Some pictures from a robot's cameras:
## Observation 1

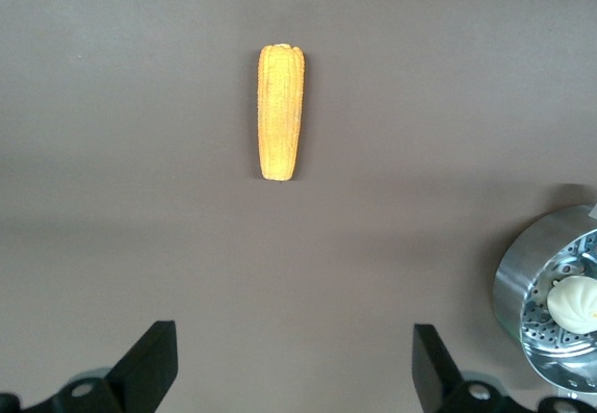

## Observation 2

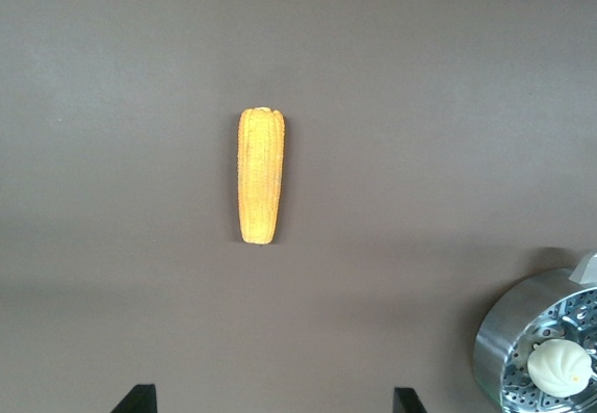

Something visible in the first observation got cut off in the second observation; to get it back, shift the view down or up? Down
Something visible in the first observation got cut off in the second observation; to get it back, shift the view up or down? Down
